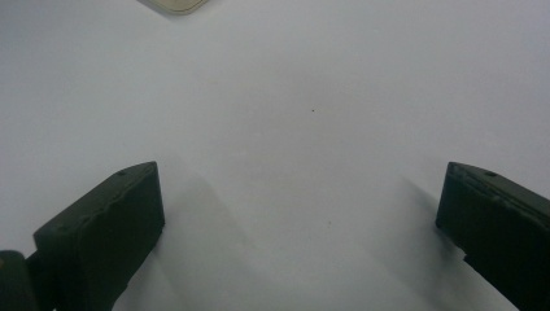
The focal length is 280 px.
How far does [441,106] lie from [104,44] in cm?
15.6

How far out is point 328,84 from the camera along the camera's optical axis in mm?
123

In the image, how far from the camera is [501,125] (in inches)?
4.51

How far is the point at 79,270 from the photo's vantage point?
0.05 meters

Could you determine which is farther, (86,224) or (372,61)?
(372,61)

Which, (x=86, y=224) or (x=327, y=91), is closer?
(x=86, y=224)

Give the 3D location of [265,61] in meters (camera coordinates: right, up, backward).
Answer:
(-0.004, 0.043, -0.130)

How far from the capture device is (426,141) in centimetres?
11.1

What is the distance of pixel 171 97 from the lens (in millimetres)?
120

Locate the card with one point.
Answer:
(171, 5)

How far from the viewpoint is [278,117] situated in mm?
116

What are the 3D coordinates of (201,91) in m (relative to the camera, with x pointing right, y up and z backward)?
(-0.031, 0.027, -0.121)

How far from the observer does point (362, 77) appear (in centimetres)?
12.6

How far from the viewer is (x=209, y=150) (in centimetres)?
10.8

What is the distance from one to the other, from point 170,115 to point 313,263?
79mm

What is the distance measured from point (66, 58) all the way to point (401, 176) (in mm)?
155

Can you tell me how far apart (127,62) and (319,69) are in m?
0.09
